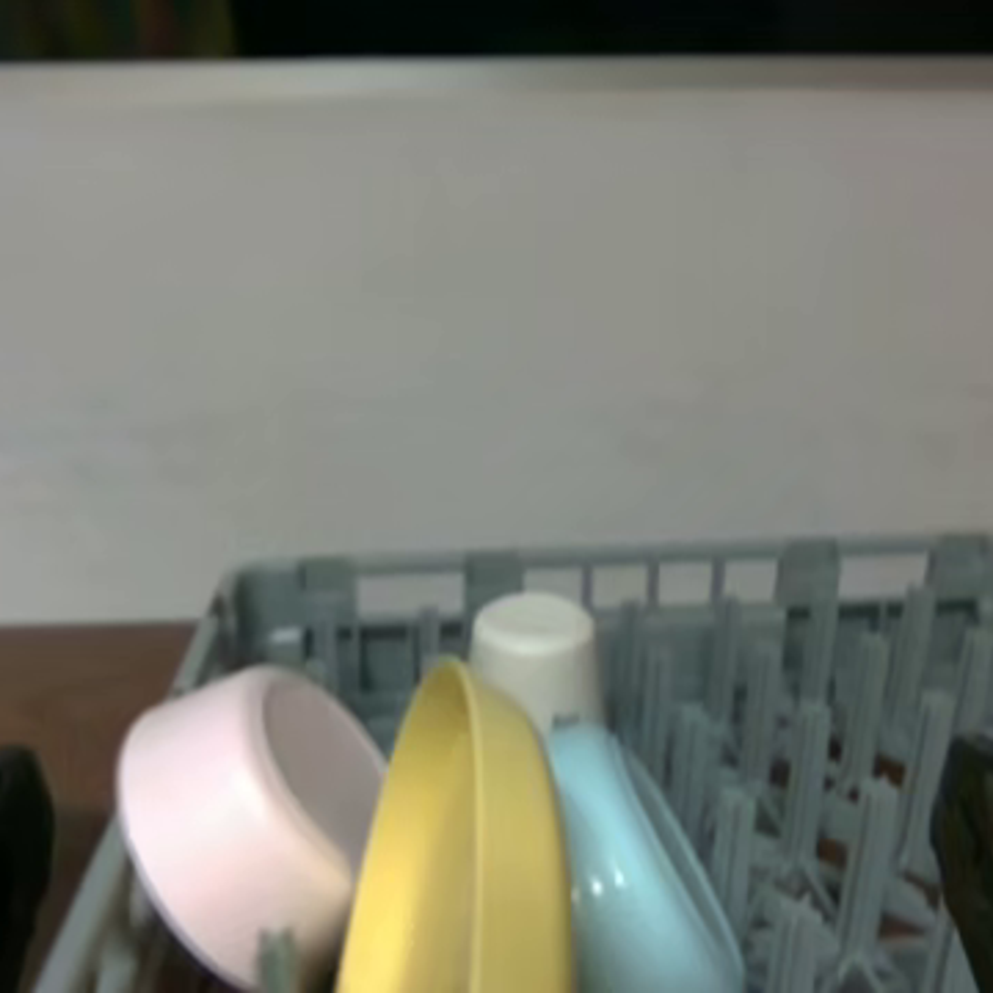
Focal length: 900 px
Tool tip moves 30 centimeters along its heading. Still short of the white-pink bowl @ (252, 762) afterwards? nope
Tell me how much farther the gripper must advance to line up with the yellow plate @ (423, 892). 13.0 centimeters
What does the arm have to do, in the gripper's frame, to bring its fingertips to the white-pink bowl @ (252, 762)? left: 7.6 centimeters, down: 13.6 centimeters, forward: 16.3 centimeters
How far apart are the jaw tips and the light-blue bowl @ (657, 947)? 18.2 centimeters
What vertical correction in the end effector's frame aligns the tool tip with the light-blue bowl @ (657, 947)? down: 14.4 centimeters
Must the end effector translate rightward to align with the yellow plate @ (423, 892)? nope
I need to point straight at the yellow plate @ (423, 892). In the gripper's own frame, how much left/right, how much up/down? left: 1.7 centimeters, down: 15.9 centimeters
